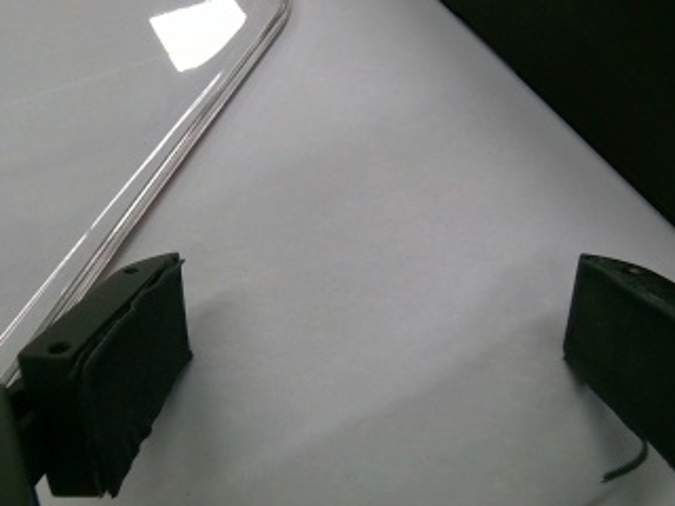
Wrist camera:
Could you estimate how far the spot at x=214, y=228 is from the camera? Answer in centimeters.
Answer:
About 11.4 cm from the camera.
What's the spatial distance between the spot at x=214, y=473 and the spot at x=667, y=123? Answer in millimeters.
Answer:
roughly 121 mm
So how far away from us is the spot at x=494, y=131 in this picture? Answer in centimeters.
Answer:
About 12.9 cm from the camera.
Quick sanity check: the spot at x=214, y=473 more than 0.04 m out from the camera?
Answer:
yes
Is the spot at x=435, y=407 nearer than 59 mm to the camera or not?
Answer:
no
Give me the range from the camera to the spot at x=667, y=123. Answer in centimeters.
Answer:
The spot at x=667, y=123 sits about 10.1 cm away.
